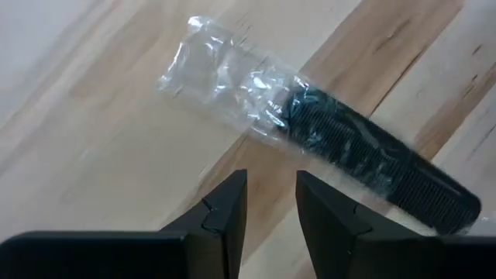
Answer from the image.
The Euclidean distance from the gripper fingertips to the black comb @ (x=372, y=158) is 5.9 centimetres.
